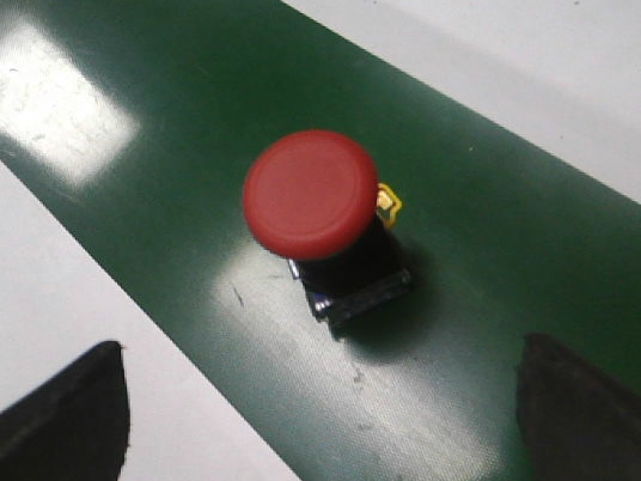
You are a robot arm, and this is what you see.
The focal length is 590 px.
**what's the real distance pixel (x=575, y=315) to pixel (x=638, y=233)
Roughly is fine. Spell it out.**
Four centimetres.

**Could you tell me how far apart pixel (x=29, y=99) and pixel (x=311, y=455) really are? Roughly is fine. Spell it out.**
Twenty-two centimetres.

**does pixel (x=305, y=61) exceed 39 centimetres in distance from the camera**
No.

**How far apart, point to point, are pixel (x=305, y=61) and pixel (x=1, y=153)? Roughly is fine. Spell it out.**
Fifteen centimetres.

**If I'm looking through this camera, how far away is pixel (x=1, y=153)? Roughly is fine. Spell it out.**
Twenty-nine centimetres.

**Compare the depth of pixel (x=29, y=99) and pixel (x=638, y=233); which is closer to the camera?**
Pixel (x=638, y=233).

